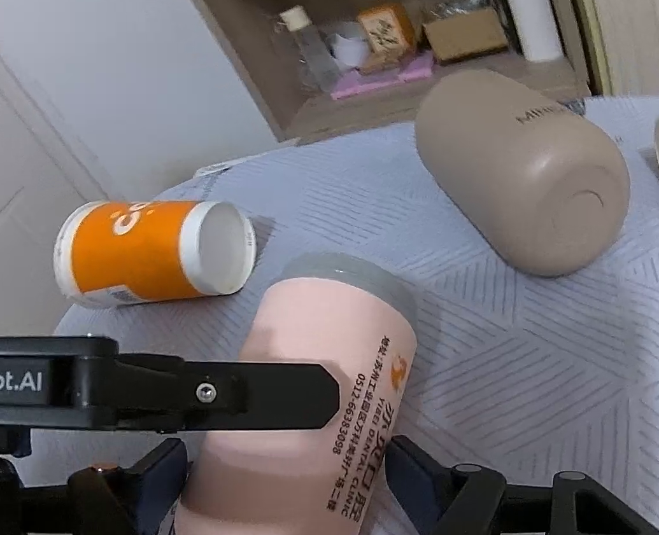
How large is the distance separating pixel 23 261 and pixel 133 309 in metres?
1.075

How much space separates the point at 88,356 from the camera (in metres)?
0.080

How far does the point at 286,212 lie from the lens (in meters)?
0.355

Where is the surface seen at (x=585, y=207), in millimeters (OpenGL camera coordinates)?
(108, 29, -178)

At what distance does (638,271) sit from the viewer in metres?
0.189

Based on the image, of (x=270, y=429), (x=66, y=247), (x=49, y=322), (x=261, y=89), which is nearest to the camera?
(x=270, y=429)

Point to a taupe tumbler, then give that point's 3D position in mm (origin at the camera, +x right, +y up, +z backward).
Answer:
(525, 180), at (78, 36, -176)

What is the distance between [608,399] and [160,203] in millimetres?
282

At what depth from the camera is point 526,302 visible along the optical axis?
206mm

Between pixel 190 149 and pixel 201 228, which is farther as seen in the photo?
pixel 190 149

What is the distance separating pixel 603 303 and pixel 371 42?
2.379 ft

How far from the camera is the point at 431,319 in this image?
22.2 cm

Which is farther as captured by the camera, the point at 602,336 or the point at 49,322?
the point at 49,322

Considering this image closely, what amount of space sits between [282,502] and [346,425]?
0.096ft

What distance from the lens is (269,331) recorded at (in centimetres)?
15.5

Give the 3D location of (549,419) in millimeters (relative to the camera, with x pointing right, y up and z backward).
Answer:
(85, -54, -159)

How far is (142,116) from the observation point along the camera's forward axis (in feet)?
4.037

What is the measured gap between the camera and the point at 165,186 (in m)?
1.422

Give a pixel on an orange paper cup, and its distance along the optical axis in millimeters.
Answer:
(156,263), 281 millimeters
